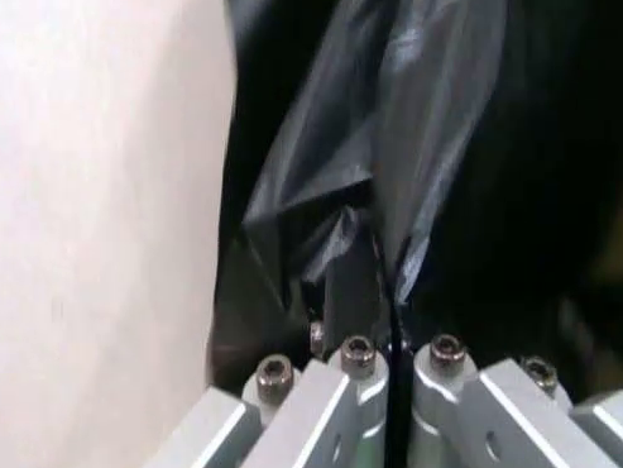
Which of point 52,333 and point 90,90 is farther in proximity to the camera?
point 52,333

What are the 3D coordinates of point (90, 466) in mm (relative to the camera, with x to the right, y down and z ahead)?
(-190, 151, 364)

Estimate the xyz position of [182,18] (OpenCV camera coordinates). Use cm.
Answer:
(-6.3, -7.9, 20.7)

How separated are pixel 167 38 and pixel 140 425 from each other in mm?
248

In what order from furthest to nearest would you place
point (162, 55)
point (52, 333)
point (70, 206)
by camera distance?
point (52, 333)
point (70, 206)
point (162, 55)

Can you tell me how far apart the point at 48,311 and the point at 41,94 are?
0.120 metres

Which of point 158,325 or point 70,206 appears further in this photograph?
point 158,325

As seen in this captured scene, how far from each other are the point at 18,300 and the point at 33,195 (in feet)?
0.215

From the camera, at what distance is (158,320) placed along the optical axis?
0.300 m

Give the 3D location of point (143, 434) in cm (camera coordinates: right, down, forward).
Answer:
(-14.2, 12.8, 35.6)

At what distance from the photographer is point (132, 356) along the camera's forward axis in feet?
1.025

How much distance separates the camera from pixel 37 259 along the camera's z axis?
0.266 m

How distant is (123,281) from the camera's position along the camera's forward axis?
0.281 m

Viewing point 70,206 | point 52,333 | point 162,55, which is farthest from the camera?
point 52,333

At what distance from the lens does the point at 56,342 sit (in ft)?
0.974

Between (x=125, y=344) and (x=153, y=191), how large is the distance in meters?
0.103

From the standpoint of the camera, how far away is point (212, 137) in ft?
0.794

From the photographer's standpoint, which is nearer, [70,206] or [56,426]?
[70,206]

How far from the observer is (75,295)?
0.281 metres

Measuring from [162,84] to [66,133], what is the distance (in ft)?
0.187

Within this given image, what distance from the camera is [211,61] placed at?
22.1 centimetres

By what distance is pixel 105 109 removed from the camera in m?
0.225

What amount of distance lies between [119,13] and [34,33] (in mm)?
40
